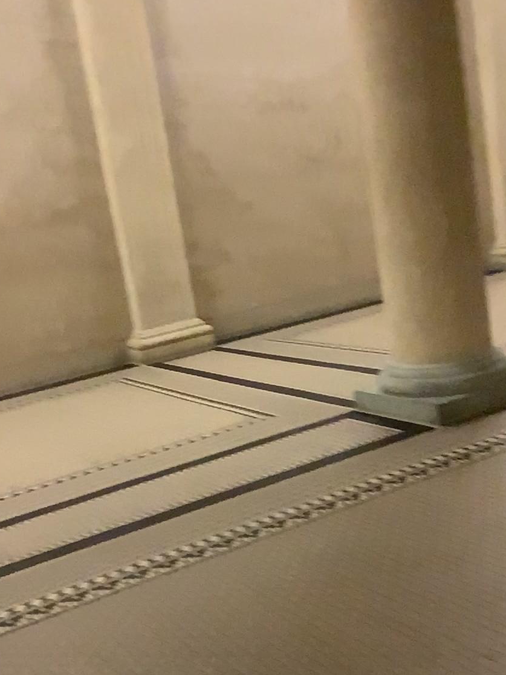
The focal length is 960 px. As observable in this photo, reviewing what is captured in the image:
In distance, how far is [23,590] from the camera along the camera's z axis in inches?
140

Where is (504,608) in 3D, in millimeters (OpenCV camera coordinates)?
(751, 809, 2874)

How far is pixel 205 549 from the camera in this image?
3.71 metres

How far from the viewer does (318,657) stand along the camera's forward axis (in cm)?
275

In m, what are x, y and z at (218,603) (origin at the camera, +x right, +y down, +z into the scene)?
(-0.11, 0.89, 3.20)

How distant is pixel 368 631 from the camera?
2857 millimetres

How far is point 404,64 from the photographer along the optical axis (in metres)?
4.81

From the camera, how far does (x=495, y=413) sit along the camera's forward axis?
485 cm

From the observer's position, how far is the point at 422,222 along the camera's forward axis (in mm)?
4962

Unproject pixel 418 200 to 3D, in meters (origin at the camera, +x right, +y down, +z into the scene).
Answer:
(0.83, -0.69, 4.94)

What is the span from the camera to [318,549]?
3.54 meters

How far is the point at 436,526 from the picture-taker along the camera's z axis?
3.57 metres
